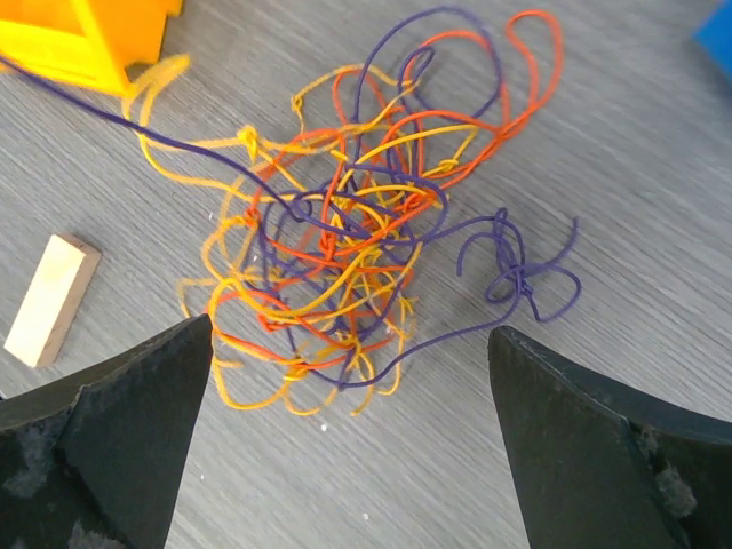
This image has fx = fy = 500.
The vector from the surface at 363,347 to the surface at 596,357 has a length of 11 cm.
The surface at 636,105 sits 22 cm from the camera.
The distance from the camera to the surface at 412,431 is 25 cm.
Measured in 3D, the distance from the surface at 636,105 to the surface at 471,340 is 13 cm.
Between the surface at 689,516 and the surface at 682,133, the one lying at greater depth is the surface at 682,133.
distance from the surface at 412,431 to the surface at 689,516 is roughly 19 cm
The distance between the lens and the surface at 596,357 is 23 cm.
The distance from the camera to the surface at 471,340 is 24 cm.
